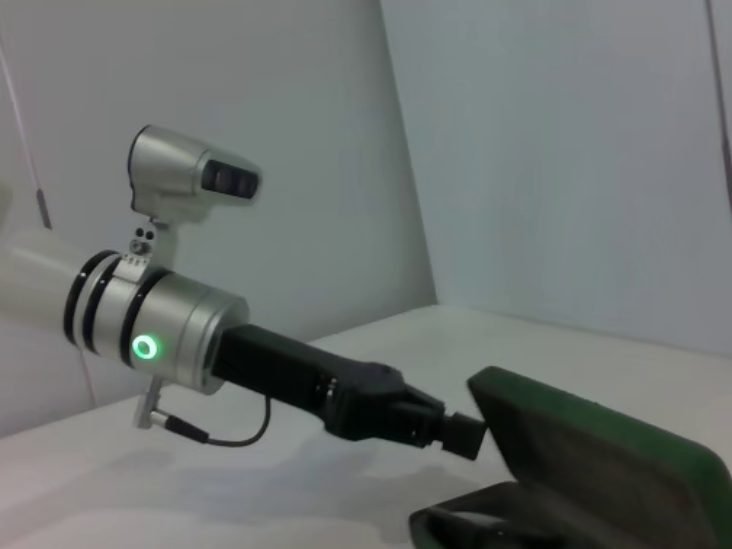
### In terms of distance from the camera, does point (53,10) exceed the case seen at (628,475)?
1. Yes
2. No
1

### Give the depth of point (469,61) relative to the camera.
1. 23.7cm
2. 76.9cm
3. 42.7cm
2

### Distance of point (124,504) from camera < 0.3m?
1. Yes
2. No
2

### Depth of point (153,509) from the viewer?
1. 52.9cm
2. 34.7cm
1

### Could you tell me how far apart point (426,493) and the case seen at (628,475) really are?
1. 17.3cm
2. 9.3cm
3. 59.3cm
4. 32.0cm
1

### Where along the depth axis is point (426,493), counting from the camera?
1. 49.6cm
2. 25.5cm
1

